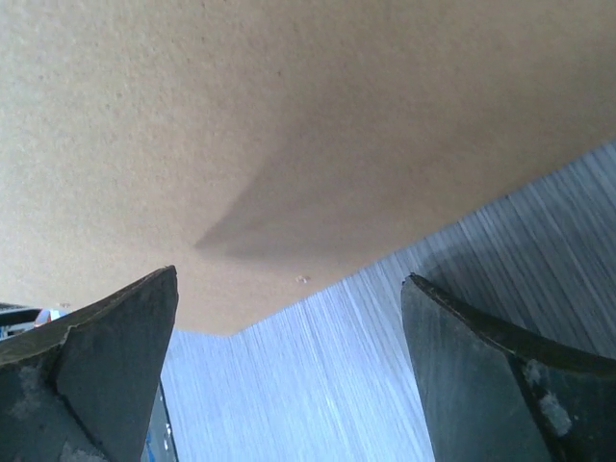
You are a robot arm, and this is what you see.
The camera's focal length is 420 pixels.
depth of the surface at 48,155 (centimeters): 10.5
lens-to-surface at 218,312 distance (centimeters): 20.9
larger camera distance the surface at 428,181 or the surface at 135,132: surface at 428,181
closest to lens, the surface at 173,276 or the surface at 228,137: surface at 228,137
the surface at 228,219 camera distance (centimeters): 13.7
